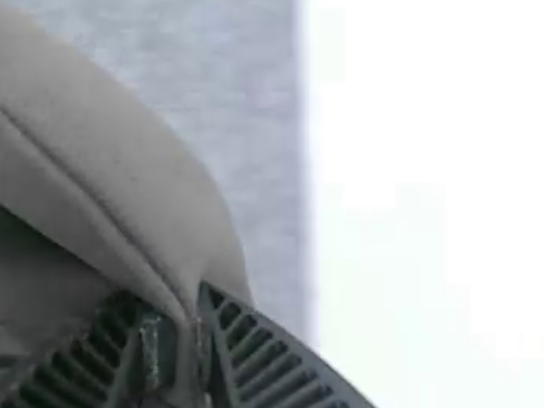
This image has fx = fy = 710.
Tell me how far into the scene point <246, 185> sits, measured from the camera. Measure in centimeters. Point <246, 185> sits about 42.9 cm away.
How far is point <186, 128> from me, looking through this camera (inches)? It's about 15.4 in away.
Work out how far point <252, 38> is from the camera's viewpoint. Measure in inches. 17.0 in.
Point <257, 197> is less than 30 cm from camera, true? nope
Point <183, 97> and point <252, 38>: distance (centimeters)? That's roughly 7.1 cm.
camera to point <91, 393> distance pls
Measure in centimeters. Roughly 10.4 cm.
